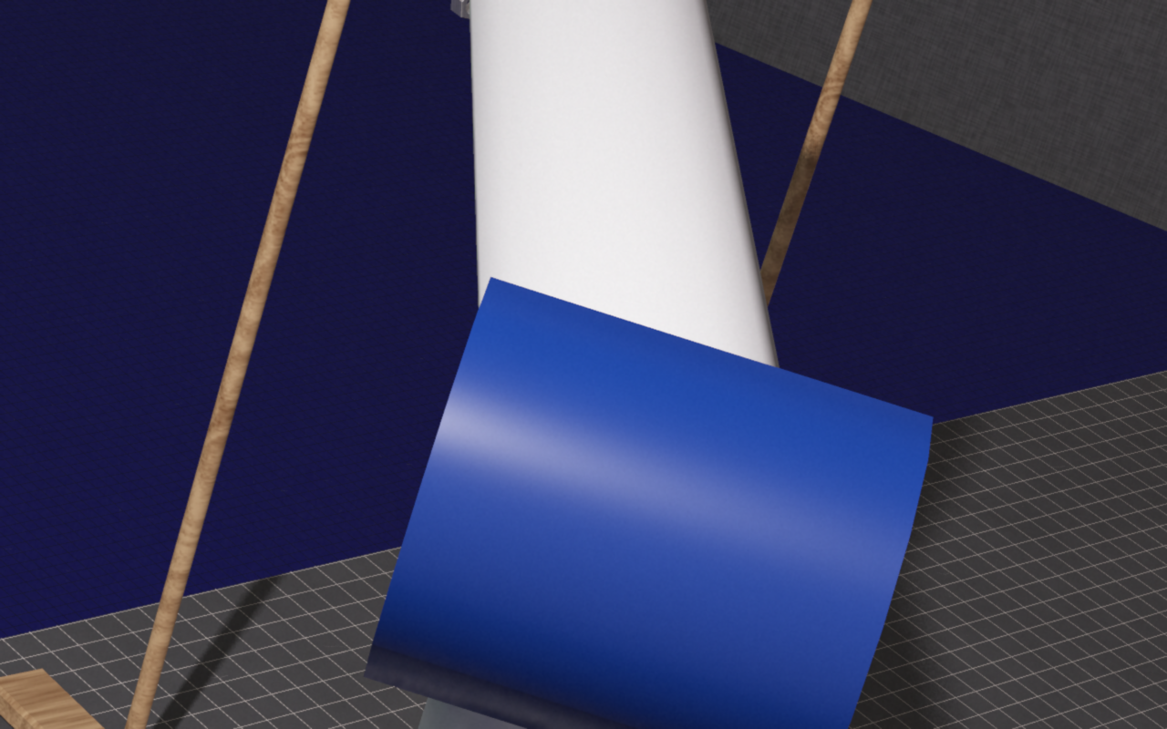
Report the depth value at the spot at pixel <343, 293>.

4.0 metres

the spot at pixel <321, 282> further than 9 metres from cam

Nope

Which is nearer in depth, the spot at pixel <189, 222> or the spot at pixel <621, 457>?

The spot at pixel <621, 457>

Estimate depth: the spot at pixel <164, 614>.

1.7 metres

